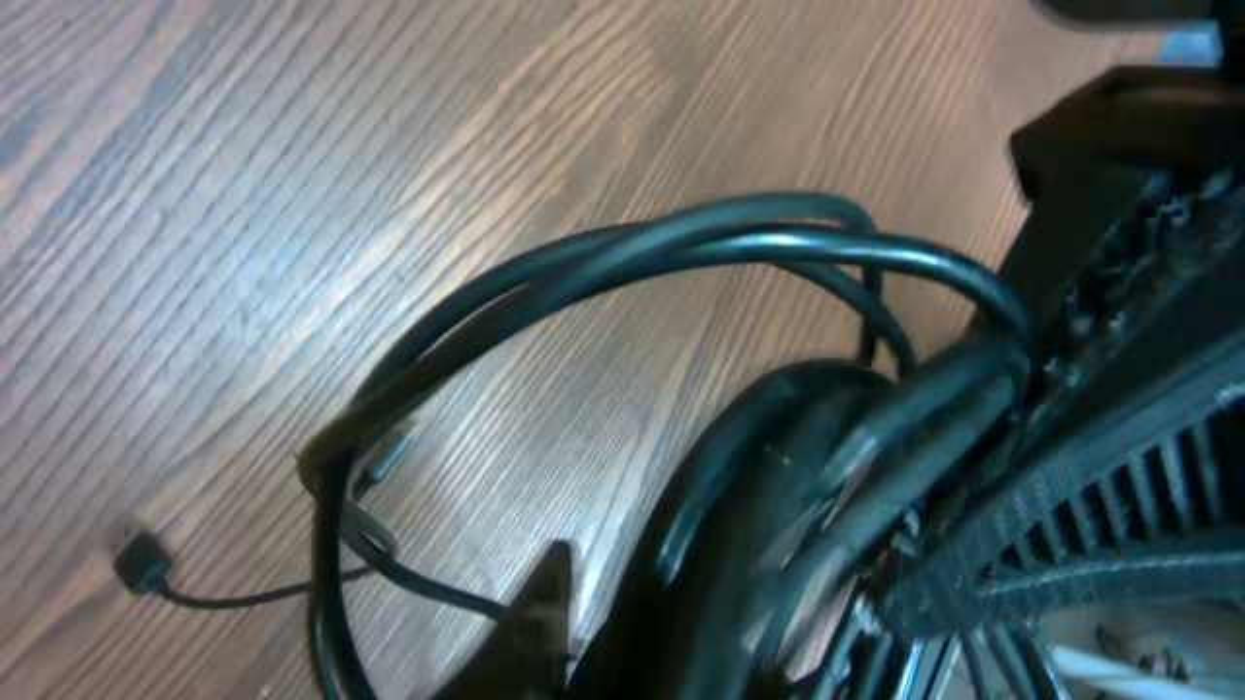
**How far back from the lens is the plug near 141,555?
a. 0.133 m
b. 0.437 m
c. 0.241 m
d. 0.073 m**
c

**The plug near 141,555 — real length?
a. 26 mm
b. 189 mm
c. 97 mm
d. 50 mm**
a

